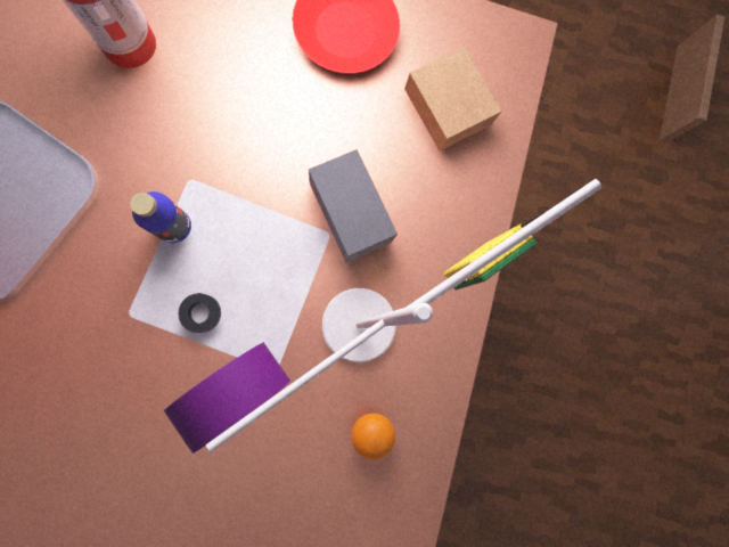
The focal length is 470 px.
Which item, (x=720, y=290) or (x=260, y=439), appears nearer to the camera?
(x=260, y=439)

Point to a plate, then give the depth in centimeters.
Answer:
[346, 32], 82.5 centimeters

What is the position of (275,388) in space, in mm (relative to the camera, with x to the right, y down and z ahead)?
(-83, 107, 438)

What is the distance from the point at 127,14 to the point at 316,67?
294 millimetres

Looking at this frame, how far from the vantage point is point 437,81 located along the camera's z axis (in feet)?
2.54

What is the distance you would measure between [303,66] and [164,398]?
59.5 centimetres

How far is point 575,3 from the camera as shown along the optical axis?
1.88m

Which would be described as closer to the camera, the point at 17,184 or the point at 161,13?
the point at 17,184

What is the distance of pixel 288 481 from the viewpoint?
28.69 inches

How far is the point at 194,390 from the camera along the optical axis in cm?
41.1

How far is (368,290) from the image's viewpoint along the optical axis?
76.4cm

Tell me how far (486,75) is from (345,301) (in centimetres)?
47.9

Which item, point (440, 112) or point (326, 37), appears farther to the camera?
point (326, 37)

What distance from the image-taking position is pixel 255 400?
1.380 ft

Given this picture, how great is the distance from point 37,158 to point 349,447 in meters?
0.68

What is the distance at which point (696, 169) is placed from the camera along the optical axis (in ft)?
6.02

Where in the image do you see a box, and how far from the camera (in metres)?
[351,205], 0.717 metres

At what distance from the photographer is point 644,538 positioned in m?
1.64

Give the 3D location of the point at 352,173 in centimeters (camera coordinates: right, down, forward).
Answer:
(-1.8, -15.4, 72.3)
